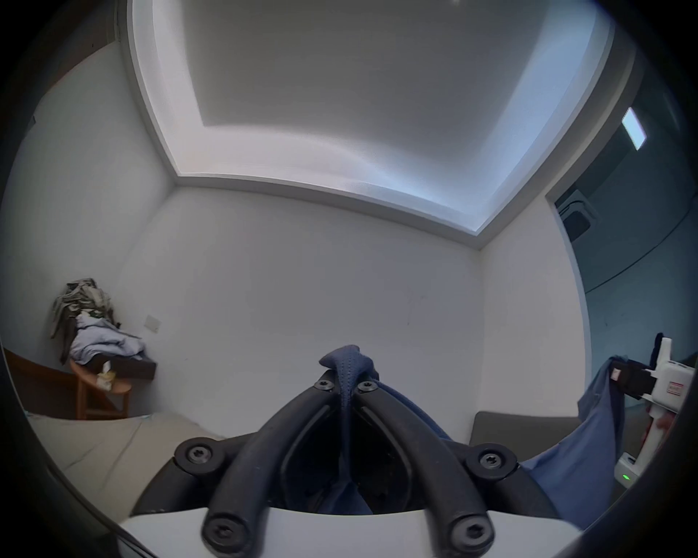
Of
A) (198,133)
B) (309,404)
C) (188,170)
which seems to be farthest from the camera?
(188,170)

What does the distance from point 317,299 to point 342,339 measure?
30.6cm

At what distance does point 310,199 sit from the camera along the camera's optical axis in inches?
64.67

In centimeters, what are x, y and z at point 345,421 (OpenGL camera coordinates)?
(-0.2, -6.5, -8.1)

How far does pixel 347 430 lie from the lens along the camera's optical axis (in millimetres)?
79

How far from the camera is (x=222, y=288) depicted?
1278mm

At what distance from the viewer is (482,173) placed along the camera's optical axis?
1.299m

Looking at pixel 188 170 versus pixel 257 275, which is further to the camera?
pixel 188 170

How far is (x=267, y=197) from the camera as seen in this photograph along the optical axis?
5.394 ft

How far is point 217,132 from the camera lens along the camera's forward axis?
1331 millimetres

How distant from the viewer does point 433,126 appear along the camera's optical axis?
3.563 ft

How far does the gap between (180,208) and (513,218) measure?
2.966 m

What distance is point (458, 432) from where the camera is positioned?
105.1cm

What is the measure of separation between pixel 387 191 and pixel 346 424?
6.029ft

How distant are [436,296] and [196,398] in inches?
72.15

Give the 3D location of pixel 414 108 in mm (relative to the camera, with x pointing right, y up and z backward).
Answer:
(424, 1121, -1002)

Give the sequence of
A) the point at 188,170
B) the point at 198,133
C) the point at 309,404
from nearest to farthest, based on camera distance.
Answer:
the point at 309,404 → the point at 198,133 → the point at 188,170

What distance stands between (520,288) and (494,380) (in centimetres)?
65.5

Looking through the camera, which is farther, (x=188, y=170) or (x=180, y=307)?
(x=188, y=170)

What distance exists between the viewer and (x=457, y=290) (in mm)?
1495

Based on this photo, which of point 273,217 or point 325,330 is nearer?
point 325,330

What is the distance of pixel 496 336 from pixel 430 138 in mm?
1506

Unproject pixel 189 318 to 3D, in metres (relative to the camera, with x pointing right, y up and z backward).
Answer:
(-1.123, -0.271, -1.156)
